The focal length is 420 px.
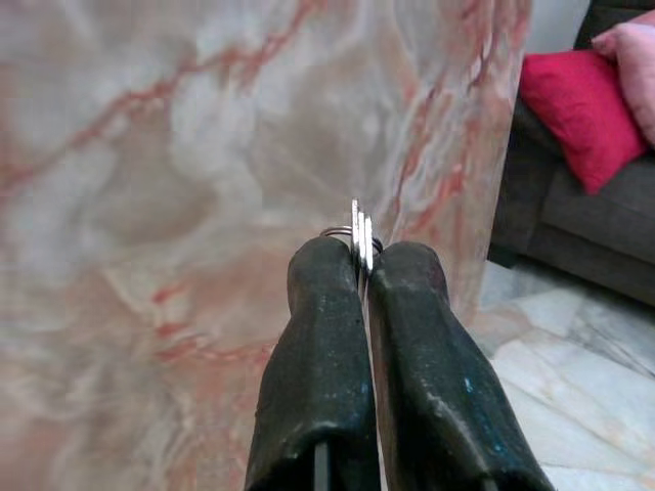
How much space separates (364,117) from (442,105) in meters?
0.141

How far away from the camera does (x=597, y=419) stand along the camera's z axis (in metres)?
0.922

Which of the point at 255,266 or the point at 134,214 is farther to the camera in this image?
the point at 255,266

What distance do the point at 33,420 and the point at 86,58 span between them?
7.40 inches

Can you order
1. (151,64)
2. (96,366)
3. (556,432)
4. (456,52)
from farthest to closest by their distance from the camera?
(556,432) > (456,52) > (96,366) > (151,64)

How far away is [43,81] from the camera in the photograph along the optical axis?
177 millimetres

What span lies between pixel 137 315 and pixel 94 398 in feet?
0.178

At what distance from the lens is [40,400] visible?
0.222 metres

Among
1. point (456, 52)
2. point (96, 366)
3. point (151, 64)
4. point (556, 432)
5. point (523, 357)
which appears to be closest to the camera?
point (151, 64)

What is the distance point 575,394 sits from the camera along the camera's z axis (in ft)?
3.194

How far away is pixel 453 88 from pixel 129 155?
0.365m

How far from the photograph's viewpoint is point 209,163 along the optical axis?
0.251 m

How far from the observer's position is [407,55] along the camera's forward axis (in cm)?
37.2

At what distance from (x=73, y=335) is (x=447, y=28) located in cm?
40.8

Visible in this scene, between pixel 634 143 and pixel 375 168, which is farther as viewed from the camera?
pixel 634 143

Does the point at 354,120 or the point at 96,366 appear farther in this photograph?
the point at 354,120

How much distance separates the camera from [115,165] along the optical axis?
0.210m

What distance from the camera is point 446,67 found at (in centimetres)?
43.1

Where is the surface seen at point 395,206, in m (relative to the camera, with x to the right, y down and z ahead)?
(0.073, -0.037, 0.444)

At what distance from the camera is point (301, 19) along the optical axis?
10.58 inches

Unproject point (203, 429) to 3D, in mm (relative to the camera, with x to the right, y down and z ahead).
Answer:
(-97, 149, 327)

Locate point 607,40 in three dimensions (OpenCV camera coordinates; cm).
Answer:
(67.7, -48.1, 100.5)

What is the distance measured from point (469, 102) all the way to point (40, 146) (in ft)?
1.477
